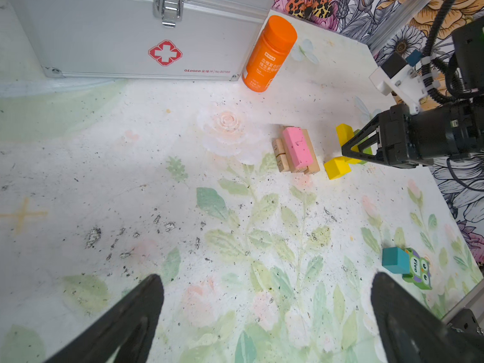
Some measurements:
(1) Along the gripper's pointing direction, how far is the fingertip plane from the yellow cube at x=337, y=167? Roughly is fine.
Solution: About 0.28 meters, forward only.
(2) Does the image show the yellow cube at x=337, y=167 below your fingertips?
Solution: No.
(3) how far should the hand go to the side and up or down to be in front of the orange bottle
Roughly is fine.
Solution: 0.02 meters right and 0.10 meters up.
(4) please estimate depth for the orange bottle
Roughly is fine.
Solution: Depth: 0.32 meters.
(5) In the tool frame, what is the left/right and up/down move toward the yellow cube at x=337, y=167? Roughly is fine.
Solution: The gripper should go 0.12 meters right and 0.09 meters down.
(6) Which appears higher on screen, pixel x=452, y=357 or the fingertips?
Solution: The fingertips are higher in the picture.
